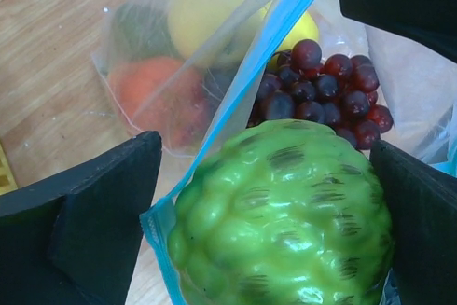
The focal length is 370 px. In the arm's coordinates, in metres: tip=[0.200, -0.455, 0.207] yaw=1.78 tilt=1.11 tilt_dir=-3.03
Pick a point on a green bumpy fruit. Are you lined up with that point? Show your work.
Green bumpy fruit: pixel (279, 200)
Where the gripper would land, going straight down: (264, 145)
Gap right in the picture ≈ -0.004 m
Gap up in the picture ≈ -0.020 m
Picture right, in the arm's axes = (cos(yaw), sin(yaw)) = (cos(1.78), sin(1.78)) = (-0.208, 0.978)
Picture up, in the arm's axes = (-sin(yaw), cos(yaw)) = (-0.978, -0.208)
Move = gap right × picture right + gap up × picture up = -0.004 × (-0.208, 0.978) + (-0.020) × (-0.978, -0.208) = (0.020, 0.000) m
New position = tip + move = (0.200, -0.455) + (0.020, 0.000) = (0.220, -0.455) m
Length of the move = √(0.020² + 0.000²) = 0.02000 m
Lined up (within 0.02 m)? 0.02000 ≥ 0.02, so no
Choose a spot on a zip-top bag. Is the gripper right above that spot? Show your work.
Zip-top bag: pixel (148, 32)
Where the gripper would land, going straight down: (264, 145)
Gap right in the picture ≈ -0.075 m
Gap up in the picture ≈ 0.117 m
Picture right, in the arm's axes = (cos(yaw), sin(yaw)) = (cos(1.78), sin(1.78)) = (-0.208, 0.978)
Picture up, in the arm's axes = (-sin(yaw), cos(yaw)) = (-0.978, -0.208)
Move = gap right × picture right + gap up × picture up = -0.075 × (-0.208, 0.978) + 0.117 × (-0.978, -0.208) = (-0.099, -0.098) m
New position = tip + move = (0.200, -0.455) + (-0.099, -0.098) = (0.101, -0.553) m
Length of the move = √((-0.099)² + (-0.098)²) = 0.139 m
Lined up (within 0.02 m)? 0.139 ≥ 0.02, so no
